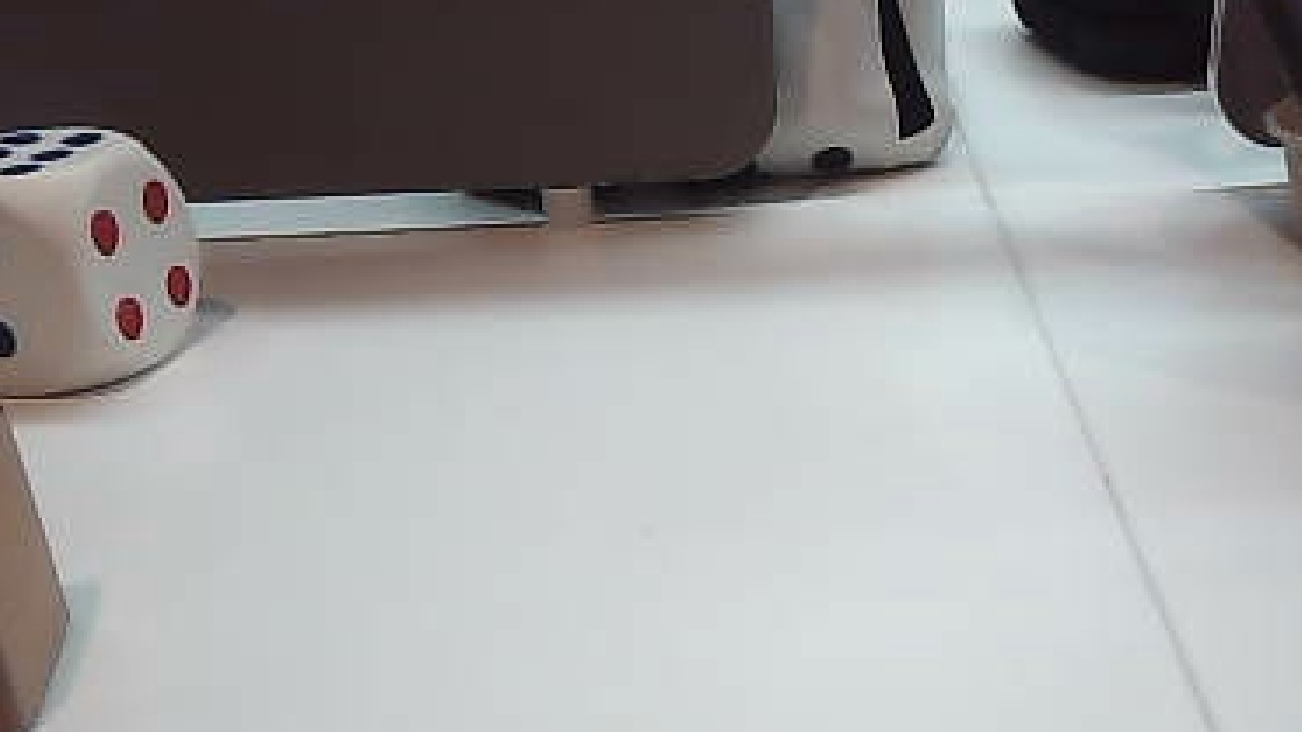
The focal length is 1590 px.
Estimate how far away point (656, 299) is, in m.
0.660
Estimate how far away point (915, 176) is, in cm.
79.7
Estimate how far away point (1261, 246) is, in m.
0.685
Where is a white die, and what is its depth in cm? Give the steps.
Location: (40, 243)
Opposite edges: (34, 129), (52, 391)
Apparent size = √((52 − 34)² + (391 − 129)²) = 263 px
Real size ≈ 10.2 cm
Depth = focal length × real size ÷ apparent size = 1590 × 10.2 ÷ 263 = 61.7 cm
